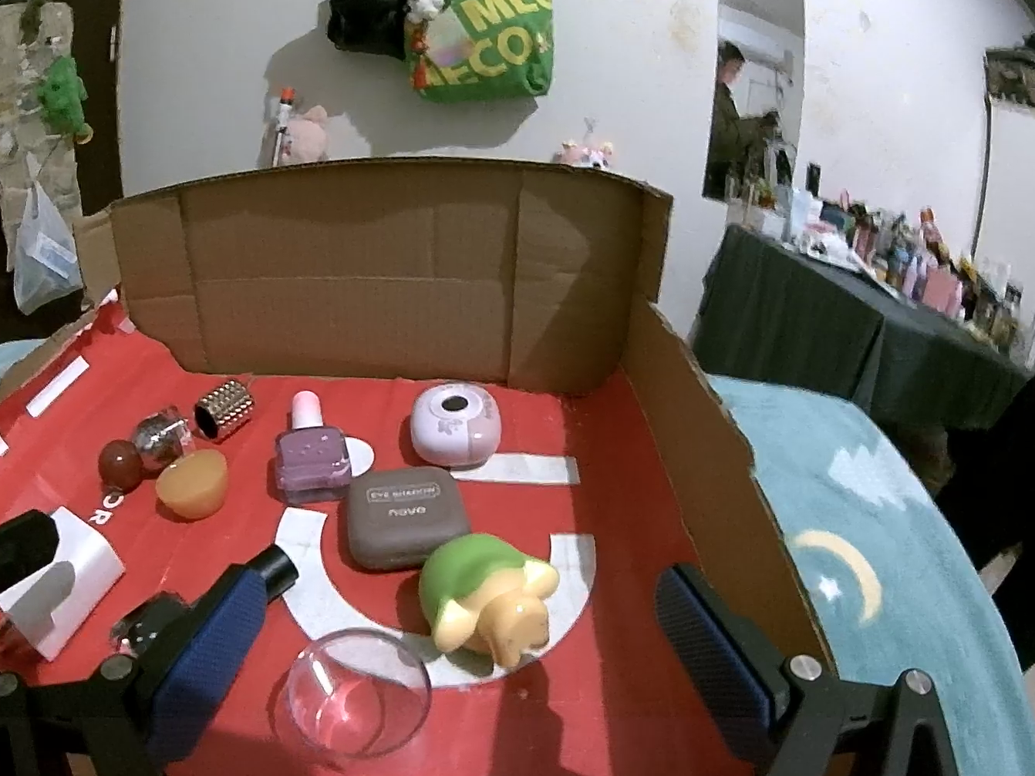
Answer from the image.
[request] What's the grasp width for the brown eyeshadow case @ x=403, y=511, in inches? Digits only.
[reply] 1.9
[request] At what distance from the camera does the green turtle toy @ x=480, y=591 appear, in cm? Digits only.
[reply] 13.7
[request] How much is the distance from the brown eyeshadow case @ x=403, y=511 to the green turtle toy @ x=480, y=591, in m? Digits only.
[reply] 0.057
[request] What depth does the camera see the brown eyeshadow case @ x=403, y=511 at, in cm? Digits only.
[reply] 18.3
